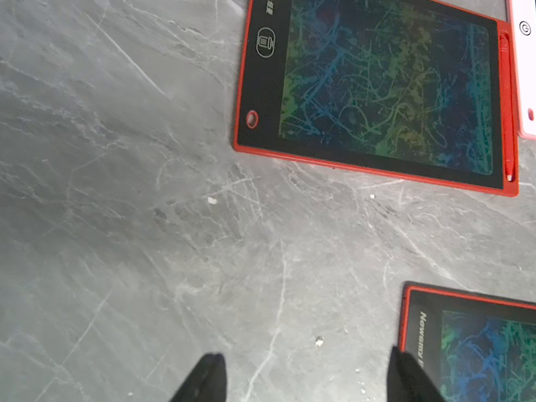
Operator: Tell me how much farther the gripper must advance to line up with the red pen at (508, 109).
Robot: Counting only the direction the gripper points, the red pen at (508, 109) is ahead of the jaw tips by 225 mm.
Operator: In order to align with the red pen at (508, 109), should the arm translate left or right?
Robot: Relative to my fingers, the red pen at (508, 109) is on my right.
